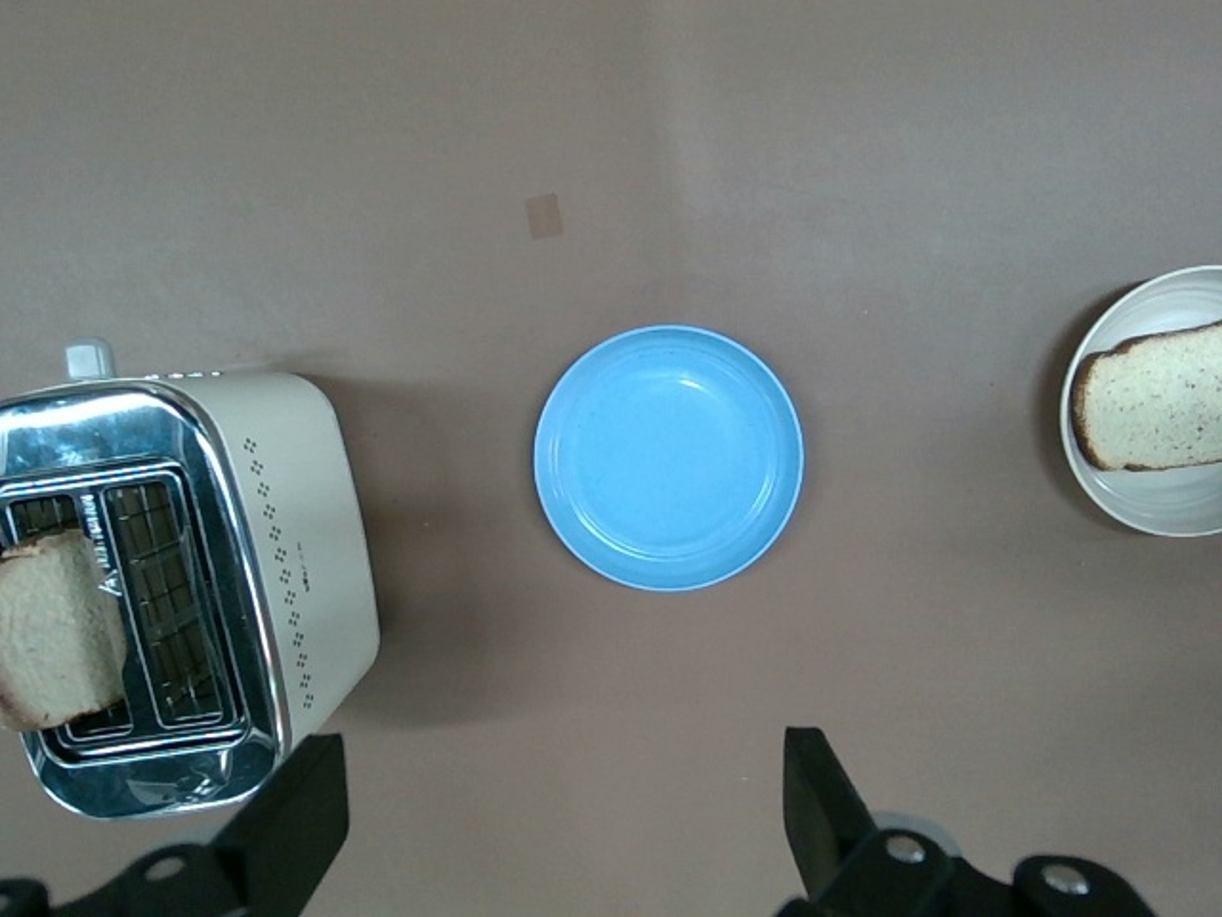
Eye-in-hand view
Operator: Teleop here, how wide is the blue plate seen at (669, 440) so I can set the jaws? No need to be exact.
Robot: 198 mm
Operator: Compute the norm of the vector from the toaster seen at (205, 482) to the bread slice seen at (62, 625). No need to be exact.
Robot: 109 mm
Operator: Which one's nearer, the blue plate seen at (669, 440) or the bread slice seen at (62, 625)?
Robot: the bread slice
